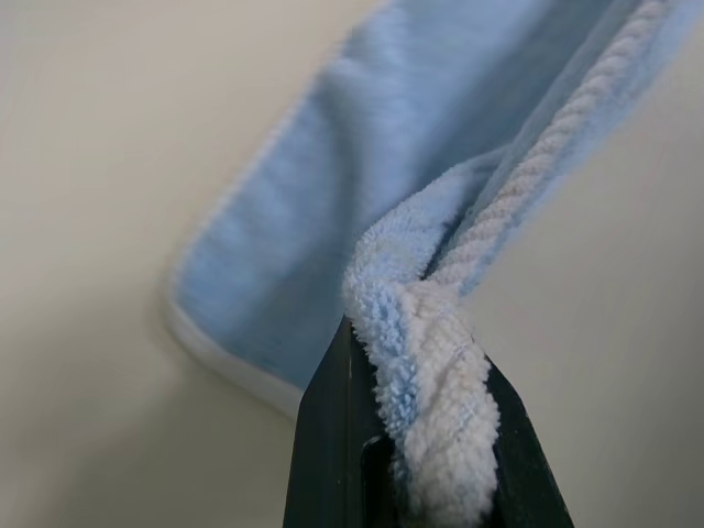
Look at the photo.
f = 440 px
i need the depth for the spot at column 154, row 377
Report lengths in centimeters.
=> Maybe 15.3cm.
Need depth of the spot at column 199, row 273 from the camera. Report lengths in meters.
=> Approximately 0.162m.
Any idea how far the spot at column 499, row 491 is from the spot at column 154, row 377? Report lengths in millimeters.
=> The distance is about 133mm.
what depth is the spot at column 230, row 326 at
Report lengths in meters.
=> Maybe 0.152m.
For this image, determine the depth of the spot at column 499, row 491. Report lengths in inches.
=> Estimated at 2.1in.
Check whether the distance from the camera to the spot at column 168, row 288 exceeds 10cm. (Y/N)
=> Y
